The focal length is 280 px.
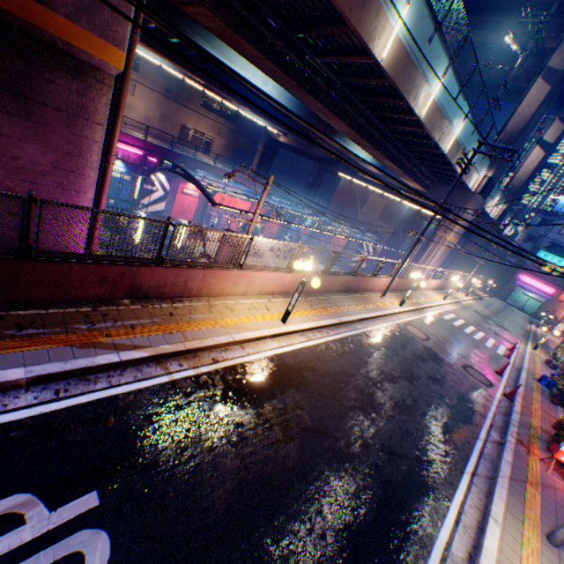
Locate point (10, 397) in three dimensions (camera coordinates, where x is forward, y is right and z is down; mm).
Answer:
(4316, -4161, 1760)

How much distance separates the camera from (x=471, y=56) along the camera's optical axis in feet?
115

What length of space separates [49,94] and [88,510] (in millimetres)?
7106

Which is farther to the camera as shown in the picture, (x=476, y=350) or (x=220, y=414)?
(x=476, y=350)

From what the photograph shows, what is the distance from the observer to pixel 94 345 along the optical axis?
5.55 metres

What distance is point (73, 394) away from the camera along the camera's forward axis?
15.6 feet

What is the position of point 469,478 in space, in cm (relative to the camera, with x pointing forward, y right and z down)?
(699, 464, 488)

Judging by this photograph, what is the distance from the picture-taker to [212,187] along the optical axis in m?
20.9

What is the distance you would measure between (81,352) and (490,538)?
8.64 m

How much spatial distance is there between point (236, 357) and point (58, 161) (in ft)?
19.6

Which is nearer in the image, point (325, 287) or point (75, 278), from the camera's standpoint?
point (75, 278)

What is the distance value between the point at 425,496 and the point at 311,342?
15.8 feet

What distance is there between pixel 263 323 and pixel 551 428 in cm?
1218

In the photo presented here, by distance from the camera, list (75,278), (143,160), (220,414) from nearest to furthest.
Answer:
(220,414) → (75,278) → (143,160)

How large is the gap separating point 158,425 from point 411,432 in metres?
6.49

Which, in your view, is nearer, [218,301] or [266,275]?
[218,301]

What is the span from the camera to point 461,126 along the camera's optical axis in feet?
57.9

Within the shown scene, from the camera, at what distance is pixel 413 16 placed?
10773mm

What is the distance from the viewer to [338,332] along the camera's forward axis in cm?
1105

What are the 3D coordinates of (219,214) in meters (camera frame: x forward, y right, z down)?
(35.06, -7.72, -8.38)

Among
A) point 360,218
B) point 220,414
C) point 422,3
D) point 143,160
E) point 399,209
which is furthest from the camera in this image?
point 360,218

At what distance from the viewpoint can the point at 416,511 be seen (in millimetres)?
5566

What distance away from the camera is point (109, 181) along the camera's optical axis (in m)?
7.29
